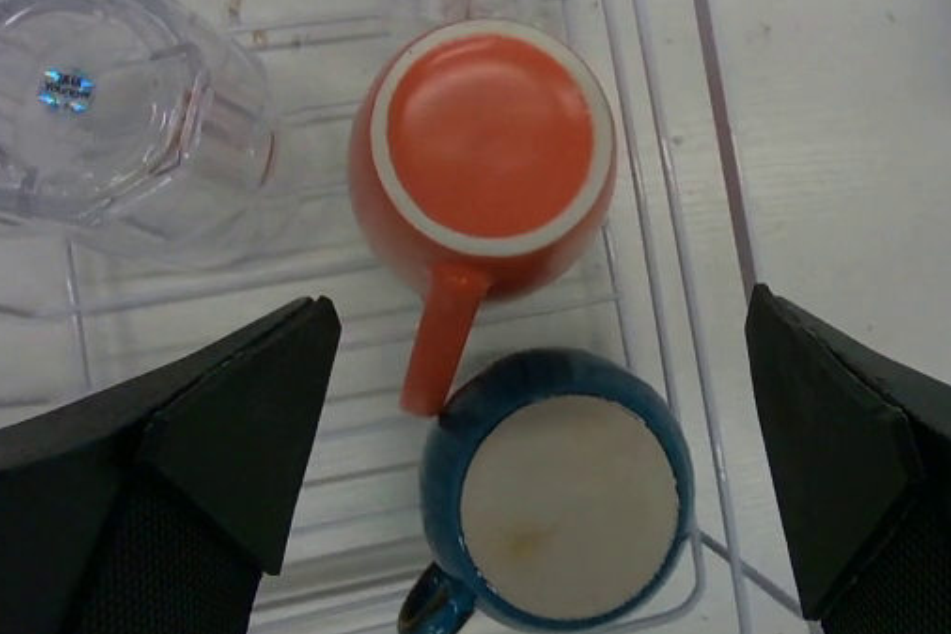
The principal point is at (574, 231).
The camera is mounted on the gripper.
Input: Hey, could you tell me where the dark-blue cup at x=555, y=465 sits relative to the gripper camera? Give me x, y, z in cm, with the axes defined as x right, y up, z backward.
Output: -0.5, -6.6, -20.8
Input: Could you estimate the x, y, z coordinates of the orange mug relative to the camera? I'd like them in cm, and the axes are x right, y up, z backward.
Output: -2.1, 2.2, -17.2
